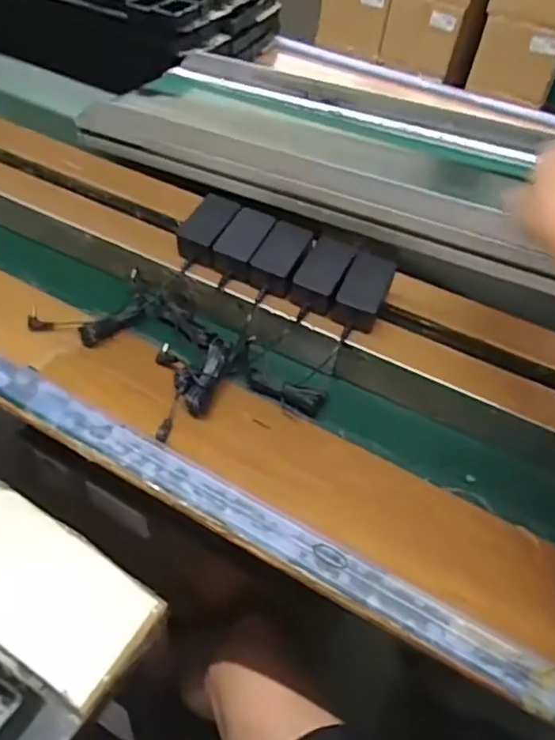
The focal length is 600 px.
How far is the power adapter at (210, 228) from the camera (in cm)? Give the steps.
Opposite edges: (221, 196), (185, 259)
Real size ≈ 7.7 cm
Size in the image = sqrt((221 - 185)^2 + (259 - 196)^2) = 73 px
Distance from the camera = focal length * real size / size in the image = 600 * 7.7 / 73 = 63.3 cm
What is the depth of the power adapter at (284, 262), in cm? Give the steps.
Opposite edges: (295, 225), (261, 289)
Real size ≈ 7.6 cm
Size in the image = sqrt((295 - 261)^2 + (289 - 225)^2) = 72 px
Distance from the camera = focal length * real size / size in the image = 600 * 7.6 / 72 = 63.3 cm
